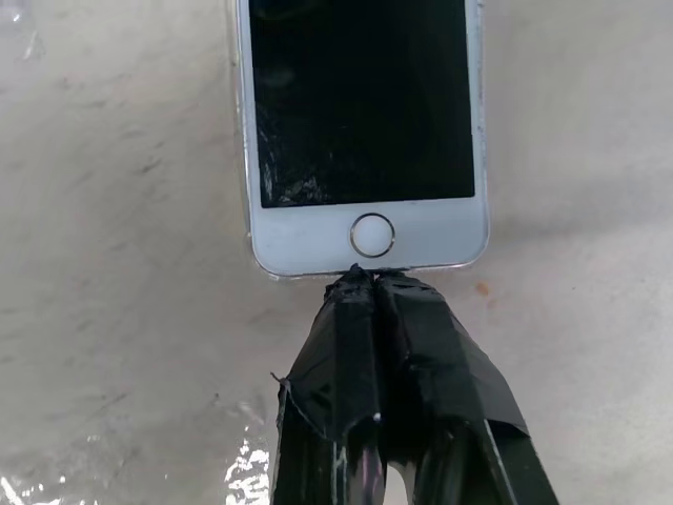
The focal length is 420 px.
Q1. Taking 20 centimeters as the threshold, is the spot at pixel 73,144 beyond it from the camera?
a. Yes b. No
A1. b

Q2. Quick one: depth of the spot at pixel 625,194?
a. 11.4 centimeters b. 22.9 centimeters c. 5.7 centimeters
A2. a

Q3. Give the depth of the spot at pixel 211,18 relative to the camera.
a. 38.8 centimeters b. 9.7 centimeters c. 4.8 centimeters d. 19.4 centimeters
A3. b

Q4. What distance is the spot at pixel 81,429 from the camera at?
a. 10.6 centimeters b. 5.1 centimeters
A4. a

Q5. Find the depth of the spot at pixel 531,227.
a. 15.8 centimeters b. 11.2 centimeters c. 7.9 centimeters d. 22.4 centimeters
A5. b

